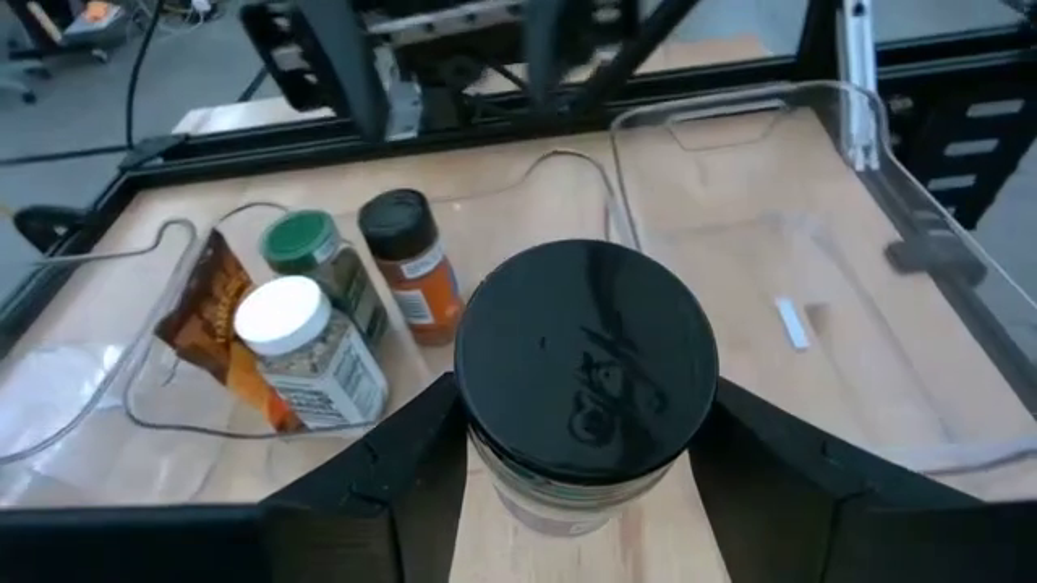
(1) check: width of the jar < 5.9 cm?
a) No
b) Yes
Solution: b)
